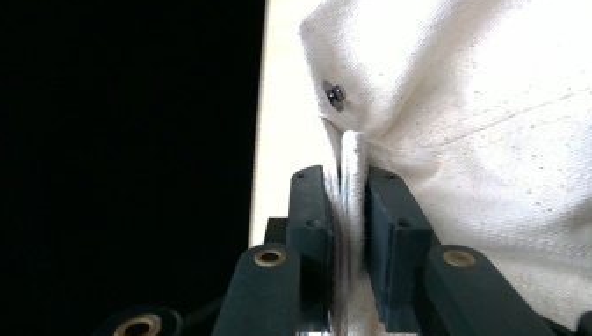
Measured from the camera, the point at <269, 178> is 60.2cm away.
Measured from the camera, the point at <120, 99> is 91.5cm away.
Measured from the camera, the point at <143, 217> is 95.3cm away.
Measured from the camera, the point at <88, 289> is 92.0cm away.
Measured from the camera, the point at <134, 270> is 94.9cm away.
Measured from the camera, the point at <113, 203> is 92.7cm away.
